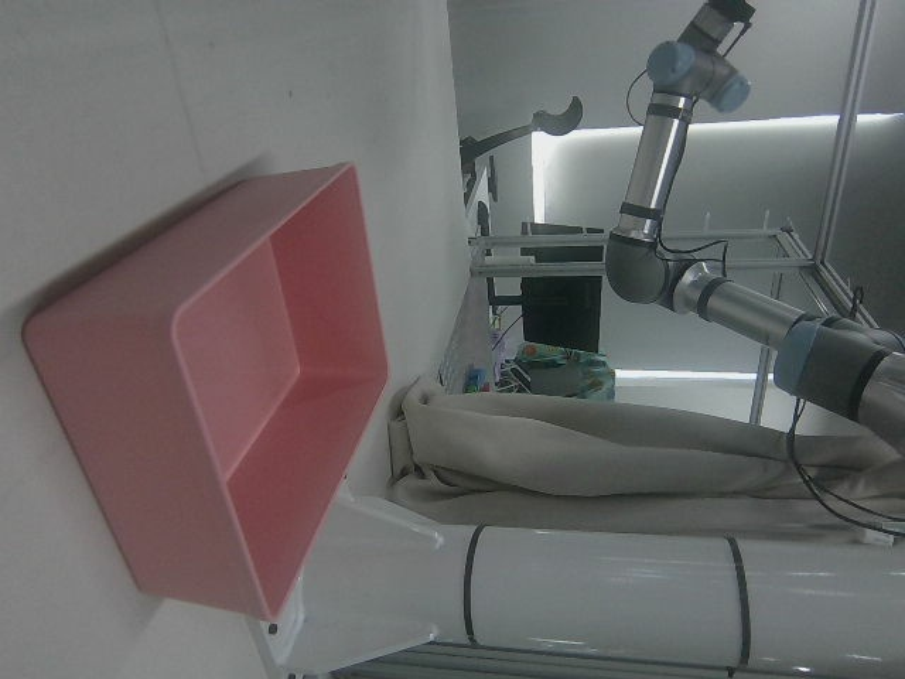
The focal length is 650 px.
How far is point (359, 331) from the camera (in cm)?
69.2
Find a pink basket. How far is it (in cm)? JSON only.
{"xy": [212, 368], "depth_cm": 55.5}
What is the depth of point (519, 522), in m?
1.03
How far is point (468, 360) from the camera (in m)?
1.86
